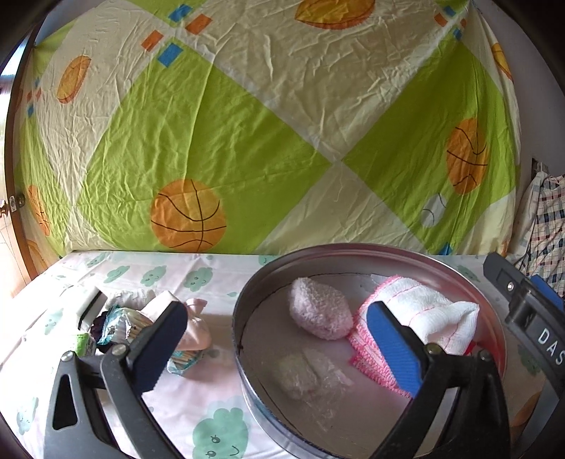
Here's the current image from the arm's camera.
The real-world distance between the spot at pixel (93, 258) and the spot at pixel (166, 119) is approximately 15.0 inches.
In the real scene, the spot at pixel (408, 331) and the spot at pixel (145, 279) are separated by 15.1 inches, point to point.
Measured from the camera, the farther of the spot at pixel (166, 119) and the spot at pixel (145, 279) is the spot at pixel (145, 279).
Going straight from the spot at pixel (175, 164) to the spot at pixel (404, 150) covers 15.0 inches.
Between the spot at pixel (408, 331) and the spot at pixel (175, 164), the lens is nearest to the spot at pixel (408, 331).
